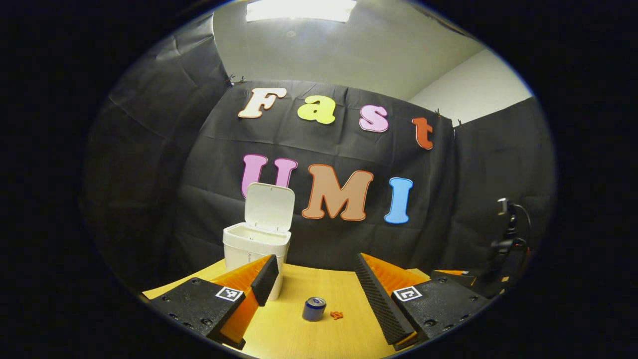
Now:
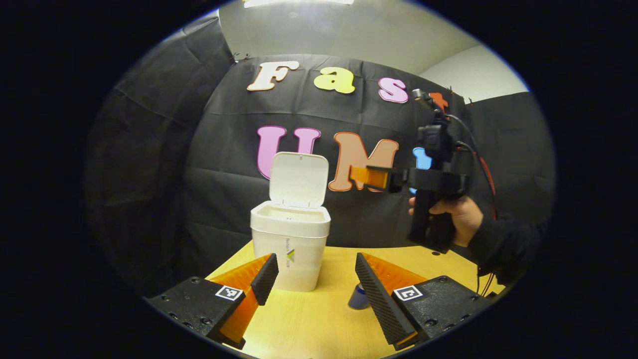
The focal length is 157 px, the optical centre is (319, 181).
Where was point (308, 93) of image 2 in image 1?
[290, 123]
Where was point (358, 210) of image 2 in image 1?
[329, 236]
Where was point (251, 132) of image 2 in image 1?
[238, 158]
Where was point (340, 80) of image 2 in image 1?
[322, 110]
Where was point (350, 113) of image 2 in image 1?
[328, 144]
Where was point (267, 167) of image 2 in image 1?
[249, 192]
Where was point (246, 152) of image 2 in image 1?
[233, 176]
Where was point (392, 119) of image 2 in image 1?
[369, 150]
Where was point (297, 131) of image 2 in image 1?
[277, 161]
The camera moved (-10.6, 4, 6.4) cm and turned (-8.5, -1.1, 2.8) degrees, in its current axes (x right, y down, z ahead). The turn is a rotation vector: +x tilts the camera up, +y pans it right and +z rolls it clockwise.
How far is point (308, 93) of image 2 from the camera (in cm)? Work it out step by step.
Same point in image 1: (290, 123)
Lens distortion: too large to triangulate
Estimated depth ~ 70.1 cm
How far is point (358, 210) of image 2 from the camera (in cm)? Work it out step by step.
Same point in image 1: (329, 236)
Lens distortion: too large to triangulate
Estimated depth ~ 72.7 cm
